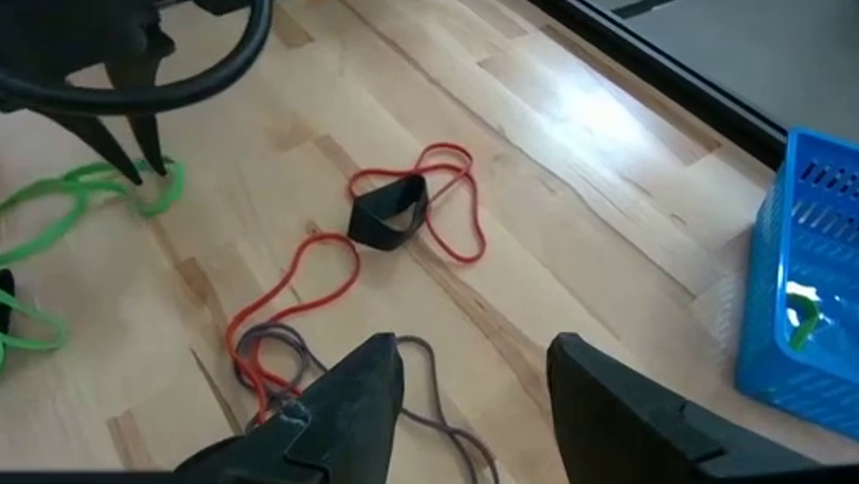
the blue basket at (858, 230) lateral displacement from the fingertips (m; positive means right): 0.233
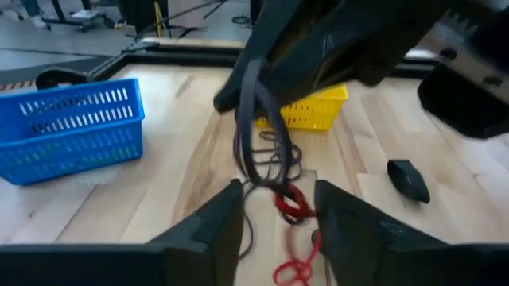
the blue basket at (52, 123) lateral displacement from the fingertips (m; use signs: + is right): -0.271
